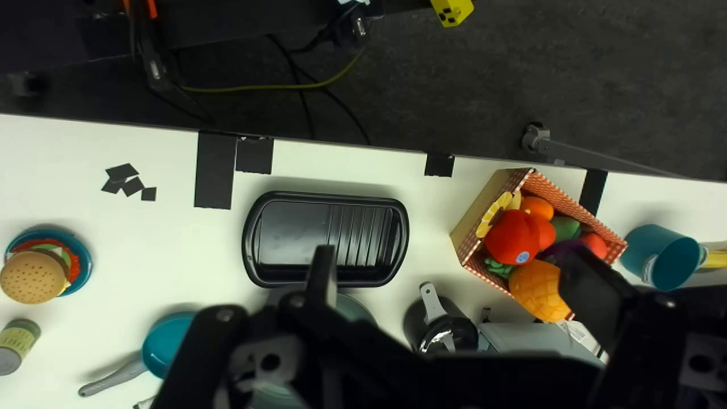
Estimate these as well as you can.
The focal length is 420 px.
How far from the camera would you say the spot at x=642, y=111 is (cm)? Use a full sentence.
The camera depth at the spot at x=642, y=111 is 159 cm.

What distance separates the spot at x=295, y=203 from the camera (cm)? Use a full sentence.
From the viewpoint of this photo, the spot at x=295, y=203 is 61 cm away.

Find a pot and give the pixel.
x=417, y=318

